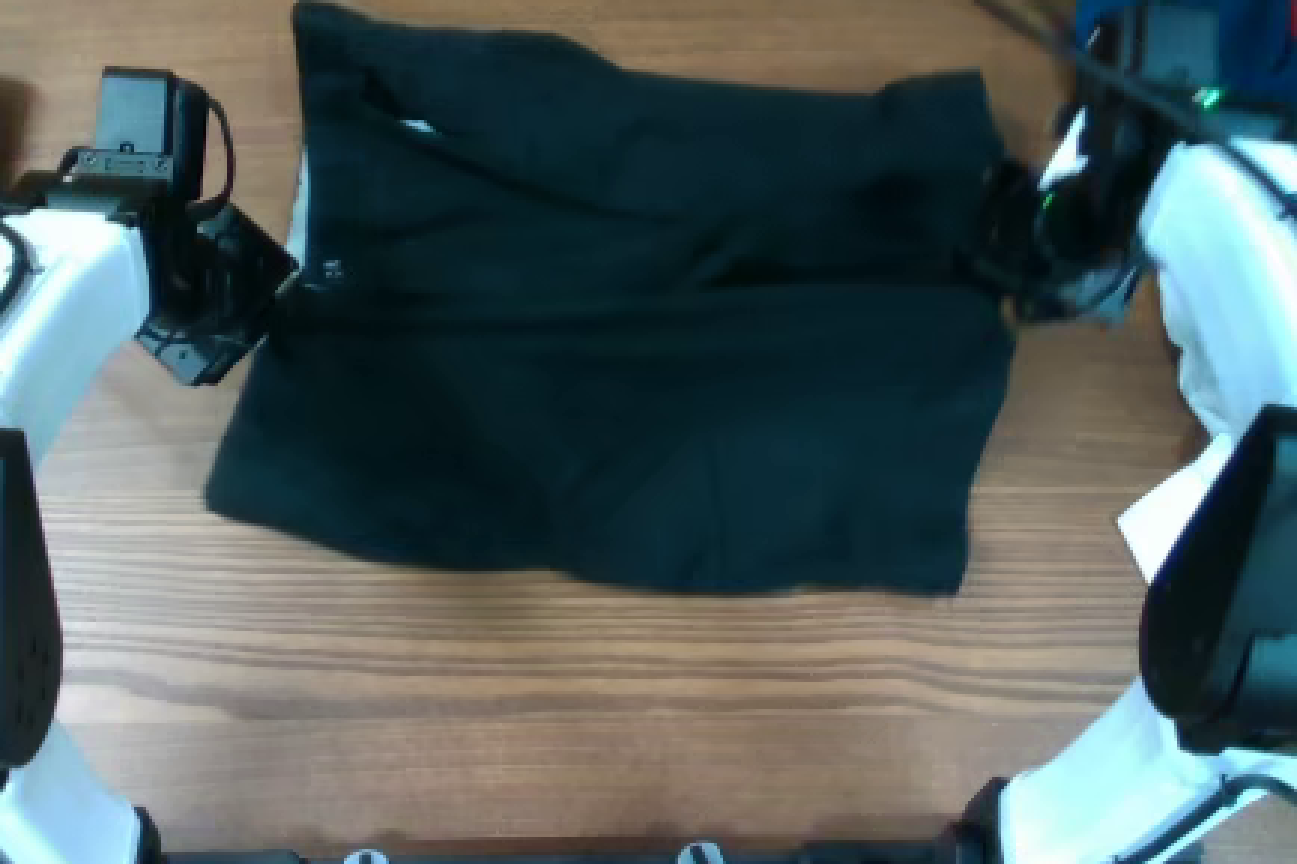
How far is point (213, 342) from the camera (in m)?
0.819
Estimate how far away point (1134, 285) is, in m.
0.795
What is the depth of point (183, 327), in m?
0.782
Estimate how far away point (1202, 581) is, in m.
0.489
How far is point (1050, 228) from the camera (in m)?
0.748
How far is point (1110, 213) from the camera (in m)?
0.690
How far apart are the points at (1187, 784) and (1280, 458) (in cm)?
16.6
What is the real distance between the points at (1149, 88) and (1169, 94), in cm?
1.1
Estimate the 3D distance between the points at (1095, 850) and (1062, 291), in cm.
31.7
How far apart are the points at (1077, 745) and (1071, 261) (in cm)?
26.7
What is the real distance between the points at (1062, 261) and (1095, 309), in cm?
5.8
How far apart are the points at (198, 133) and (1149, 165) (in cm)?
47.8
